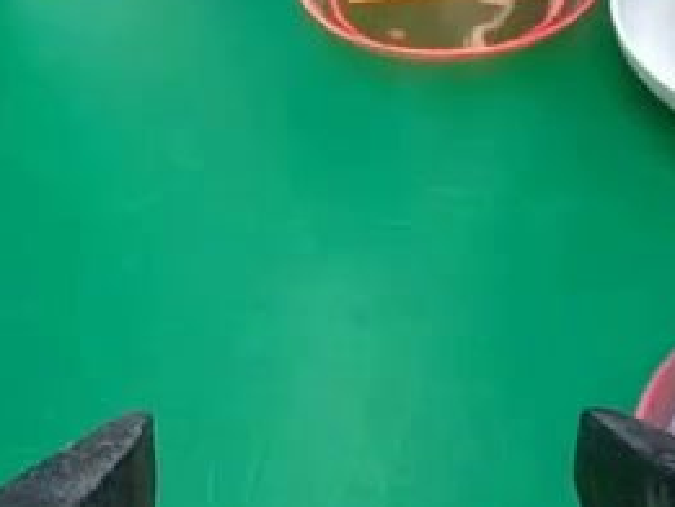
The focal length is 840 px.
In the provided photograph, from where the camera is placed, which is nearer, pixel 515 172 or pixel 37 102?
pixel 515 172

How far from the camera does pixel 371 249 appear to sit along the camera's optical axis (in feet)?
1.12

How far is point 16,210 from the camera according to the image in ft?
1.21

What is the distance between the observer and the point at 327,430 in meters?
0.29

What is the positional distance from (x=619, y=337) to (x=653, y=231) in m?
0.06

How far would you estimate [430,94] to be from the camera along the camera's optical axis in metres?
0.40

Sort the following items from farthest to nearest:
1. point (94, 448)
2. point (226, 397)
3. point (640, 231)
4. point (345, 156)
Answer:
1. point (345, 156)
2. point (640, 231)
3. point (226, 397)
4. point (94, 448)

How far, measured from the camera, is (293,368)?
0.30m

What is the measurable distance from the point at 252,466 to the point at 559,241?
15.1cm

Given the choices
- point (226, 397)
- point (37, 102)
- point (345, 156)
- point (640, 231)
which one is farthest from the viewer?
point (37, 102)

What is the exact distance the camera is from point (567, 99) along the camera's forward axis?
39.4cm

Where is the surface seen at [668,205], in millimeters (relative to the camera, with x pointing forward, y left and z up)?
(346, -133, 19)

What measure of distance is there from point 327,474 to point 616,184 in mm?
175

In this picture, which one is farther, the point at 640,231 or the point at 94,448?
the point at 640,231

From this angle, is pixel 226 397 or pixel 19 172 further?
pixel 19 172

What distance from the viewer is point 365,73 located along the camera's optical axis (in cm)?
41.8

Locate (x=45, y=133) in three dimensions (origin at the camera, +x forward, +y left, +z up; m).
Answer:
(0.405, 0.142, 0.058)

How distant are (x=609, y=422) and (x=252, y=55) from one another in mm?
362

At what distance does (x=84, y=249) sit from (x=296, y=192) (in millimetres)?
94

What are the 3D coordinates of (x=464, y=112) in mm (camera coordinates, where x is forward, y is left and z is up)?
(393, -57, 64)

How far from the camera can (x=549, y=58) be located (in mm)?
416

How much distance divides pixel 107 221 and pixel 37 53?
0.468 ft

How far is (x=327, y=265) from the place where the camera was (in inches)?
13.26
